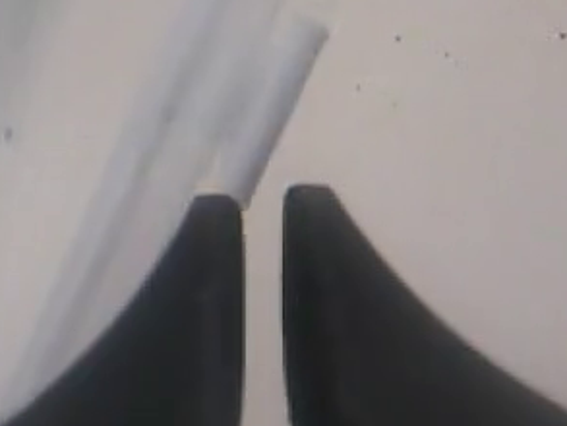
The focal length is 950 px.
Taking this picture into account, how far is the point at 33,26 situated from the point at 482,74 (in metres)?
0.153

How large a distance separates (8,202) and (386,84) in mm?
139

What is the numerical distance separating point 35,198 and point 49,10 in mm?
65

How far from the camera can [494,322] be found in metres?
0.278

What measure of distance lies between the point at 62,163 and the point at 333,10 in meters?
0.108

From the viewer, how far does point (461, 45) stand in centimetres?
27.2

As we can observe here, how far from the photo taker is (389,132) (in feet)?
0.926

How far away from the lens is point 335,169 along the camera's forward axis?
0.289m

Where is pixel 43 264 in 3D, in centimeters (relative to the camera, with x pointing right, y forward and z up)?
(-8.2, 32.9, -1.7)

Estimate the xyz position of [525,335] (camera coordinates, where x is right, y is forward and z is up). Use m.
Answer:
(0.067, 0.276, -0.033)

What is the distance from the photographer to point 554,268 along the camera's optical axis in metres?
0.271

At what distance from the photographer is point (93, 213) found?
32.0cm

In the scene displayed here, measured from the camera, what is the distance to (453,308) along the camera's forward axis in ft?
0.925

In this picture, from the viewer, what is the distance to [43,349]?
1.089 feet

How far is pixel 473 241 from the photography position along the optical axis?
0.278 metres

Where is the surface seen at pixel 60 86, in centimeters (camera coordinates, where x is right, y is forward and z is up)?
(-7.6, 31.8, 4.3)

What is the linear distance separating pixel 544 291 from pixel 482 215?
26 millimetres

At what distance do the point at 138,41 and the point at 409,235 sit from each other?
0.353 feet
